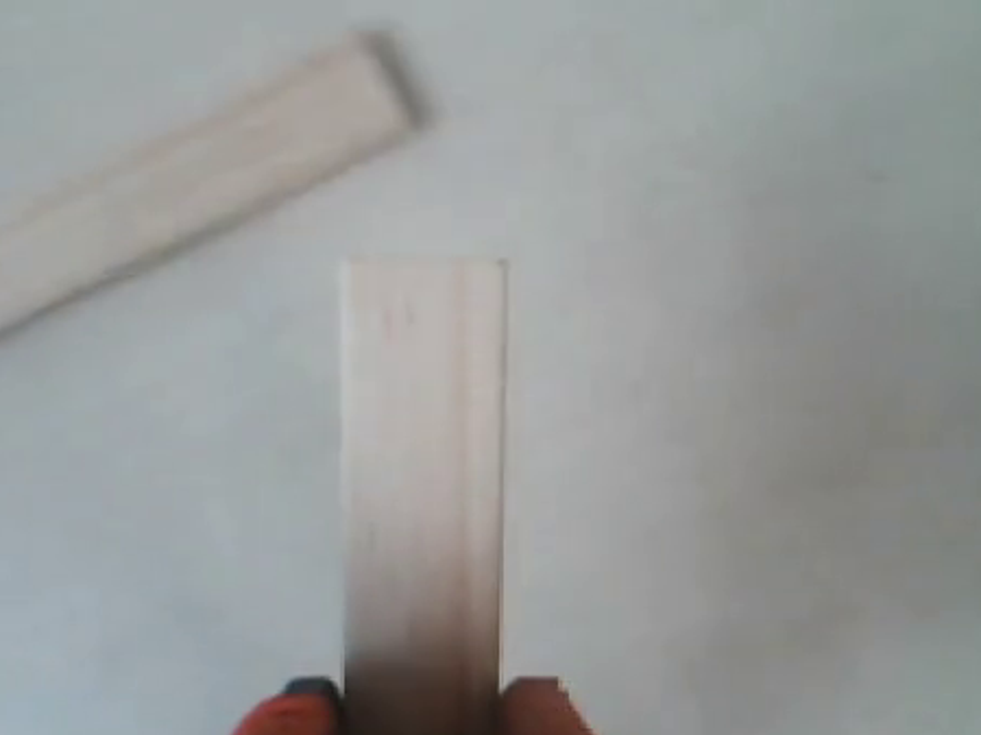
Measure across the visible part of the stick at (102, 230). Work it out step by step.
True size ≈ 1.6 cm
Endpoints: (79, 181), (122, 272)
Size in the image = sqrt((122 - 79)^2 + (272 - 181)^2) = 101 px
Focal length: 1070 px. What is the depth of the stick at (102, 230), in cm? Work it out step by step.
Distance = focal length * true size / size in the image = 1070 * 1.6 / 101 = 17.0 cm
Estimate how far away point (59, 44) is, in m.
0.182
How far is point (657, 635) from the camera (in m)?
0.186
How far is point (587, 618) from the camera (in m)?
0.186
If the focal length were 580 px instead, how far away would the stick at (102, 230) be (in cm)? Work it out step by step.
Distance = focal length * true size / size in the image = 580 * 1.6 / 101 = 9.2 cm
